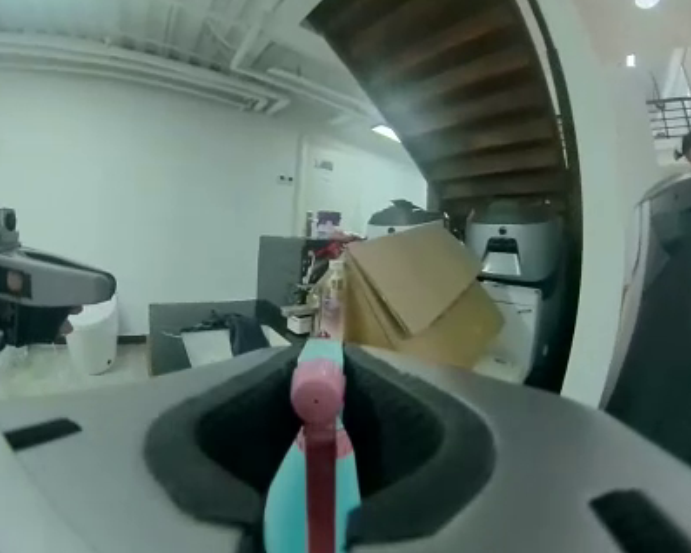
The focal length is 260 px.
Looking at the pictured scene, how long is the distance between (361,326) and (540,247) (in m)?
1.06

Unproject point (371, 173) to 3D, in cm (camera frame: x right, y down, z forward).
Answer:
(39.4, -147.7, 356.8)

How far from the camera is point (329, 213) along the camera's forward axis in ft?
5.38

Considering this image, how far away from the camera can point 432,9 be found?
996mm

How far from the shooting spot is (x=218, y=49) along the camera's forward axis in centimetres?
167.2

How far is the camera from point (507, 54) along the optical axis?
3.599 feet

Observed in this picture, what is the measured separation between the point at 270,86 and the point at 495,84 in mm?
1986

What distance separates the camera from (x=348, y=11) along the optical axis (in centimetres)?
115.6

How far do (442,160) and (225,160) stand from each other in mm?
2162

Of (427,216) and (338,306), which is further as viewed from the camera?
(427,216)

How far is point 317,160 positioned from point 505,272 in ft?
8.33

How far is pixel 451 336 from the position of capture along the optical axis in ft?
2.27

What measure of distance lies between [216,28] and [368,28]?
50.75 inches

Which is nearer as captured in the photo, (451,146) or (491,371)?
(491,371)

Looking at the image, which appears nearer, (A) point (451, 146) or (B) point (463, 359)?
(B) point (463, 359)

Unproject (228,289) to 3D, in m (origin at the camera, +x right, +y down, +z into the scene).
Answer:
(-1.200, 0.165, 2.603)

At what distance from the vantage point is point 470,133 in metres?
1.79

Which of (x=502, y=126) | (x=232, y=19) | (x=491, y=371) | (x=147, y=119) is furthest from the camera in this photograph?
(x=147, y=119)

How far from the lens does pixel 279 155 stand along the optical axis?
2689 mm

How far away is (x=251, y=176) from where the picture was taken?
8.334ft

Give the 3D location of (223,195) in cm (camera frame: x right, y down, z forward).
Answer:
(-123.9, -78.9, 239.8)

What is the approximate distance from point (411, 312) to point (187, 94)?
2848mm

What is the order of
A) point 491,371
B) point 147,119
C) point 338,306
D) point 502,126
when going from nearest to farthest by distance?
point 338,306 → point 491,371 → point 502,126 → point 147,119
